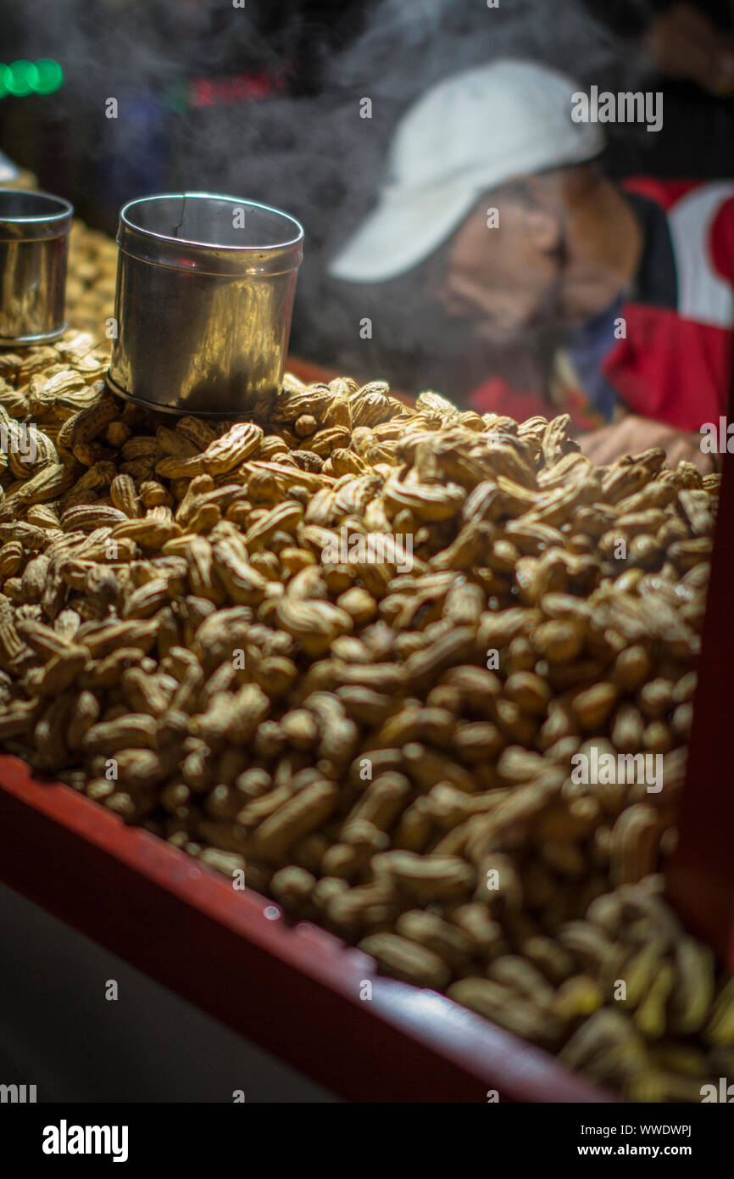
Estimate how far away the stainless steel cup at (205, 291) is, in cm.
106.2
